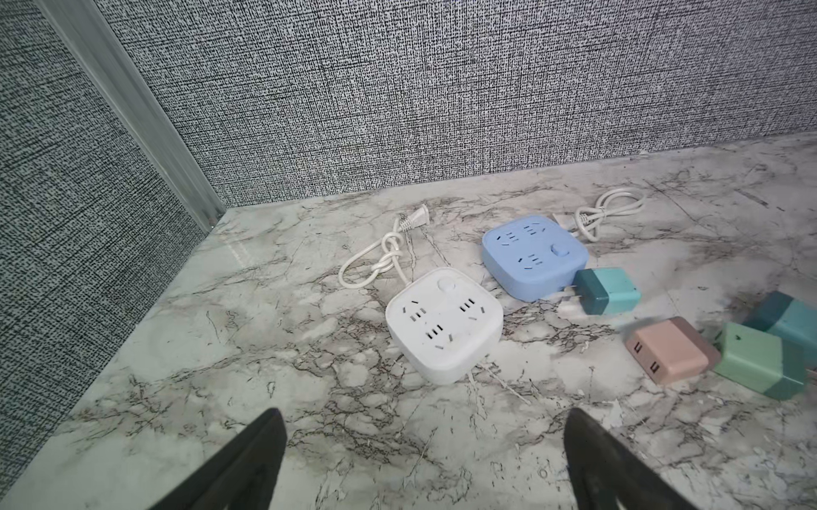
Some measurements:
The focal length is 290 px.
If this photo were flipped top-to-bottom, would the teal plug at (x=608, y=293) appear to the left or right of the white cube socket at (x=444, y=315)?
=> right
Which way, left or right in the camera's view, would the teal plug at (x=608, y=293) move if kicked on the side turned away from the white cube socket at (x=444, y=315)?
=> left
